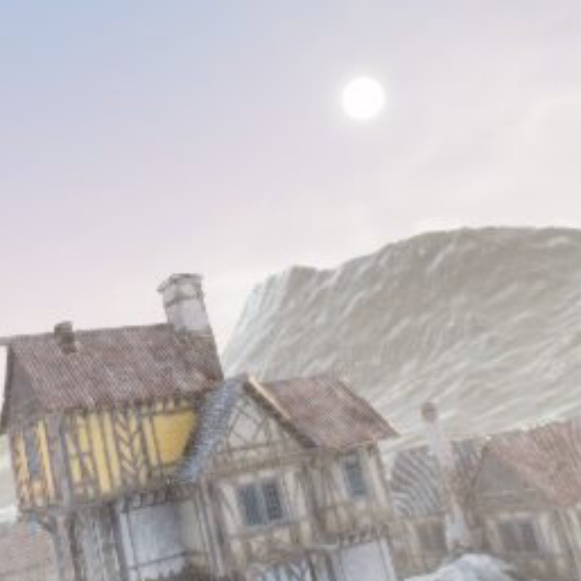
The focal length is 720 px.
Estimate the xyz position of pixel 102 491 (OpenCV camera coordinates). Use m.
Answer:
(-6.18, 6.67, 22.57)

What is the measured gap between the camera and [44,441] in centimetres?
2256

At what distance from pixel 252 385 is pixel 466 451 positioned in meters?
17.5

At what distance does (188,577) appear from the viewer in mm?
24255

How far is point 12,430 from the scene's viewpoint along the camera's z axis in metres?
24.5

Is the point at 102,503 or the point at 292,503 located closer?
the point at 102,503

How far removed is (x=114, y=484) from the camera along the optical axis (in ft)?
75.2

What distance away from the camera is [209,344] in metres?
28.7

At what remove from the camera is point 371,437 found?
28925mm

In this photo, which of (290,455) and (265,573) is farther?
(290,455)

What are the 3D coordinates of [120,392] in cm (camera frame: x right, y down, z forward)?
(-593, 365, 2402)

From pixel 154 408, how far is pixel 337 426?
772 centimetres

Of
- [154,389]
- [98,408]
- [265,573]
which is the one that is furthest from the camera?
[154,389]

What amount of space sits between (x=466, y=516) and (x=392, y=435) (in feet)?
28.1

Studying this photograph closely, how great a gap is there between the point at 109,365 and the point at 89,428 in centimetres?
291

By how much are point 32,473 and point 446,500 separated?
20.3 m

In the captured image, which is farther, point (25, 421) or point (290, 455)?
point (290, 455)

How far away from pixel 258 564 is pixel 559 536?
1566cm

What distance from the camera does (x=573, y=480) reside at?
3447 centimetres

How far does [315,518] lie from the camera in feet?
83.0

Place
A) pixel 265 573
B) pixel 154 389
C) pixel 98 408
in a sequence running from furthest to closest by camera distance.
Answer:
pixel 154 389 → pixel 98 408 → pixel 265 573

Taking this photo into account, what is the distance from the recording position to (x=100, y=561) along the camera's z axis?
2387cm

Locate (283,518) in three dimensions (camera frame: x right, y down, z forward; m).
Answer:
(-0.48, 7.77, 24.55)
